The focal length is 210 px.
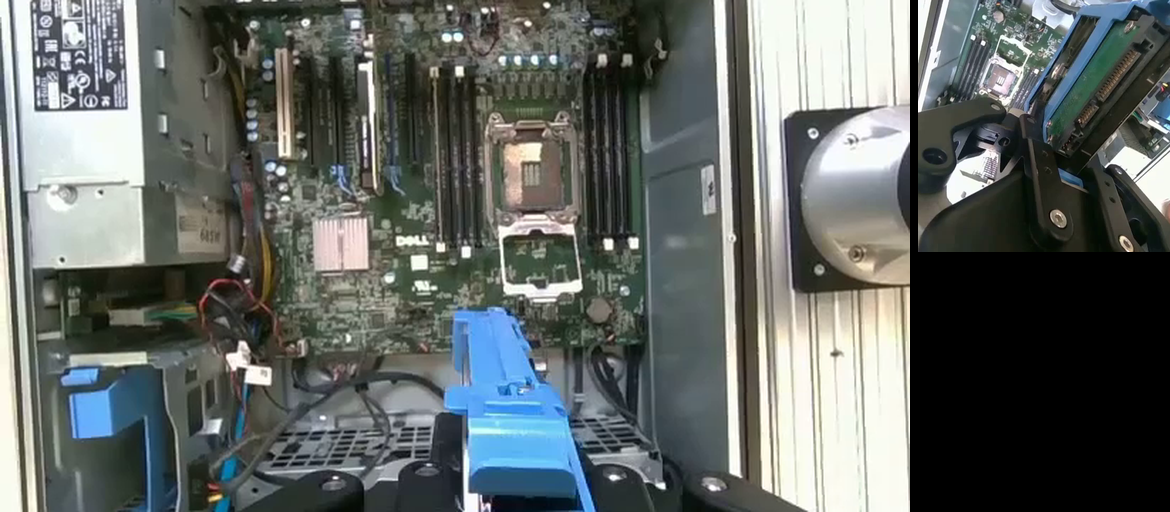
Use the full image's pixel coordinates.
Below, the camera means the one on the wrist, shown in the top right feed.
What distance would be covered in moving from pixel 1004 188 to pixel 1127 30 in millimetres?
83

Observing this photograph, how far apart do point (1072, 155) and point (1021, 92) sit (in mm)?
385

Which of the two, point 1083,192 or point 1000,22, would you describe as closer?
point 1083,192

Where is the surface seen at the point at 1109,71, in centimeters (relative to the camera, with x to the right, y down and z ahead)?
(2.9, -2.4, 9.2)

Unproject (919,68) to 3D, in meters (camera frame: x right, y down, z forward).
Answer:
(-0.186, -0.087, 0.310)

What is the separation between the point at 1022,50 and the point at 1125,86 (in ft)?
1.237

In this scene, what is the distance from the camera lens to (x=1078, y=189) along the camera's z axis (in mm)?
96

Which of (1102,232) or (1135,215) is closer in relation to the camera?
(1102,232)

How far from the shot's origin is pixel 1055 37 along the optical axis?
1.365 feet

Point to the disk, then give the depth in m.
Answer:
[1089, 95], 0.100 m

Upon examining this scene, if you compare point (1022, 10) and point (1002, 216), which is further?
point (1022, 10)

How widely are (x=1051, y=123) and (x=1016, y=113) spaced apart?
0.070 feet

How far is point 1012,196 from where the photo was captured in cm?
7.4

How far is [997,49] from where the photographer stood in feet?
1.413

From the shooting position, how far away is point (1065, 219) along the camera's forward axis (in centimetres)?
6.7

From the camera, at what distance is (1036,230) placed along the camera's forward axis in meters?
0.062

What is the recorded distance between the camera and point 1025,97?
1.580 ft

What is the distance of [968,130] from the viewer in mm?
94
